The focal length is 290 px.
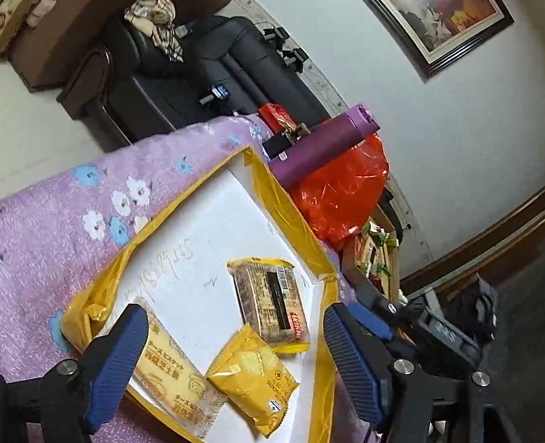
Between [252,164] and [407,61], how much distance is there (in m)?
1.734

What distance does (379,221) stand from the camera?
809 mm

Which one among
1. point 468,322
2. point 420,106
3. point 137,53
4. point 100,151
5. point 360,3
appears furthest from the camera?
point 420,106

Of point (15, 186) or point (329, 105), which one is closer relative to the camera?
point (15, 186)

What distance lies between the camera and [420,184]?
1.853 meters

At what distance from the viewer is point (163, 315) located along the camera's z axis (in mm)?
181

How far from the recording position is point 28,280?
0.353 feet

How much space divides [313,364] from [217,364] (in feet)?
0.493

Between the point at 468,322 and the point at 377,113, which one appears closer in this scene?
the point at 468,322

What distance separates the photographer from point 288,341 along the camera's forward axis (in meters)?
0.258

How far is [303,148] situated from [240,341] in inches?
14.89

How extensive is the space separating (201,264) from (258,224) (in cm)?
14.2

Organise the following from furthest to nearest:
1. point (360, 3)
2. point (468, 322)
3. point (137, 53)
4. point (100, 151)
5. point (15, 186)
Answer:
point (360, 3), point (100, 151), point (137, 53), point (15, 186), point (468, 322)

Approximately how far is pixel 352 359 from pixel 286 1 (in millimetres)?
1983

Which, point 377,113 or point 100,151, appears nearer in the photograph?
point 100,151

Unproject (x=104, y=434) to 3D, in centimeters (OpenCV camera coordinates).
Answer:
(-8.0, 10.7, 9.9)

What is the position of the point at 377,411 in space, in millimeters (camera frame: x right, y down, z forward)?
(29, 49, 61)

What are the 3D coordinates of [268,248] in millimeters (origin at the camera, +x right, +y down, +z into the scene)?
(-5, 33, 364)

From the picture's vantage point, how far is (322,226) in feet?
1.815

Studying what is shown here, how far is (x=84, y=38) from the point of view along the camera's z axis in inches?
34.68

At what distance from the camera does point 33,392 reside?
51 millimetres

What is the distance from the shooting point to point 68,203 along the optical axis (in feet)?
0.508

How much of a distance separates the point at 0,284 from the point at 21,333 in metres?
0.026
